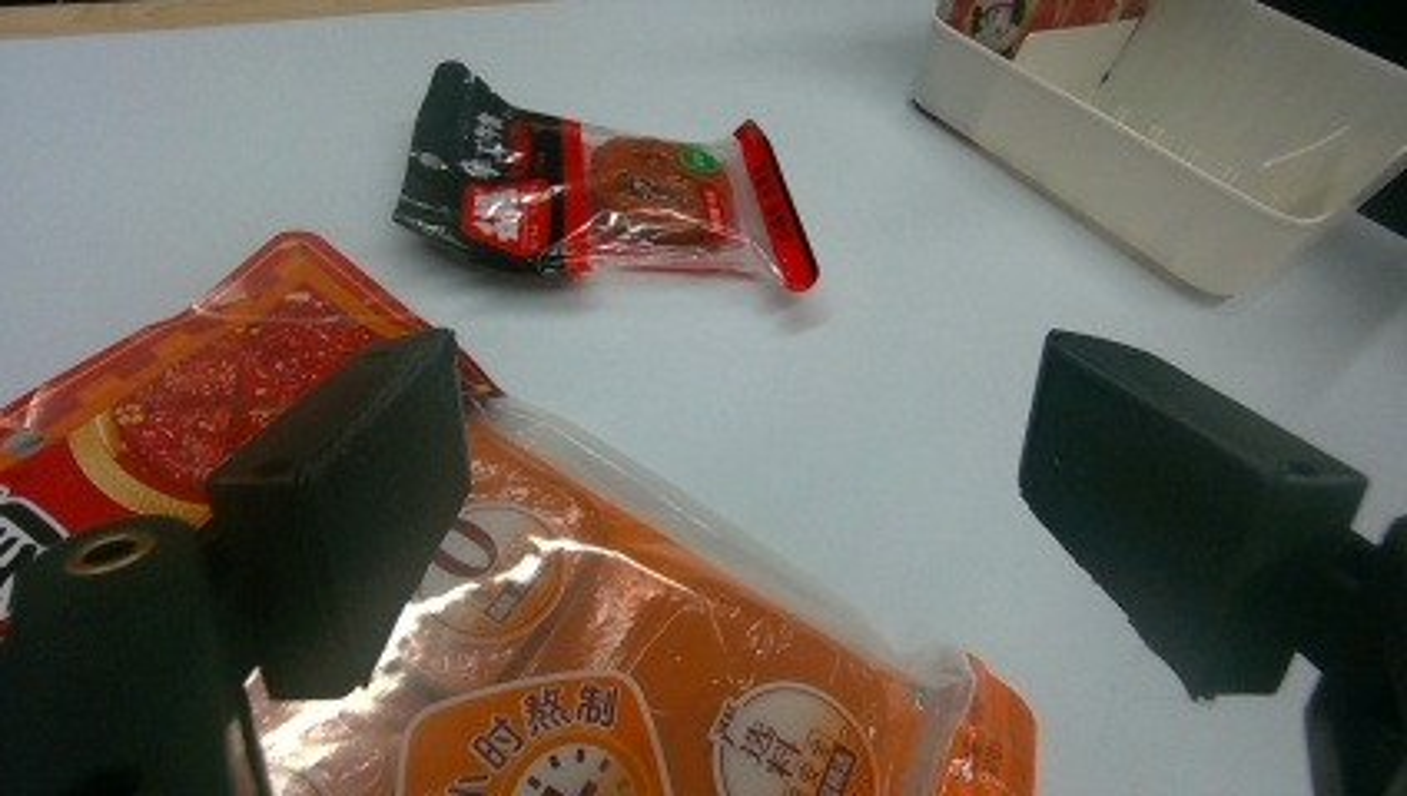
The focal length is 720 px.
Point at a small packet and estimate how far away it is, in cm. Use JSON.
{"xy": [549, 194], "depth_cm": 27.6}
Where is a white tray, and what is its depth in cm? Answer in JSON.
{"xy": [1202, 124], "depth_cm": 42.5}
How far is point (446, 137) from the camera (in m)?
0.283
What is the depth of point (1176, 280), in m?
0.363
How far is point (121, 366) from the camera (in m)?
0.192
